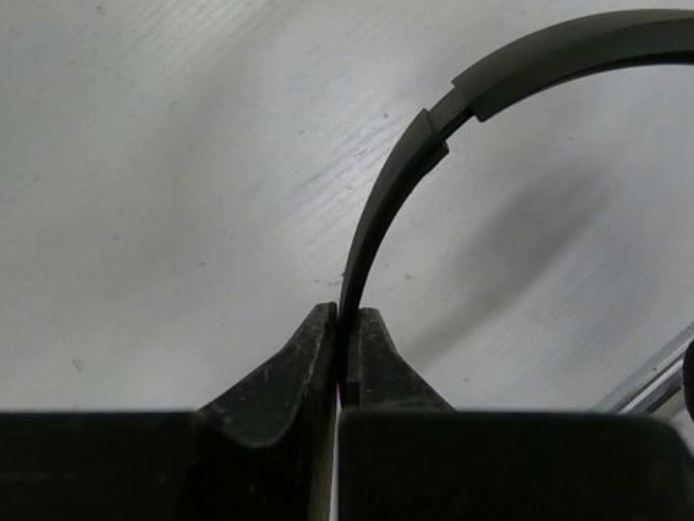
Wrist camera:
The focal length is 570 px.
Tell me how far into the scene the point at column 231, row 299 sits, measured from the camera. 24.2 cm
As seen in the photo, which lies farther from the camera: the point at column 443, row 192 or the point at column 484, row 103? the point at column 443, row 192
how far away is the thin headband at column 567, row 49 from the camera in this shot 9.8 cm
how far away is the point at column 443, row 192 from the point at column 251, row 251 8.6 cm
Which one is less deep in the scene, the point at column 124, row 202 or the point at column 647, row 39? the point at column 647, row 39
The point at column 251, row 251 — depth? 23.7 cm
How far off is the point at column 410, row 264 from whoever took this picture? 25.4 cm
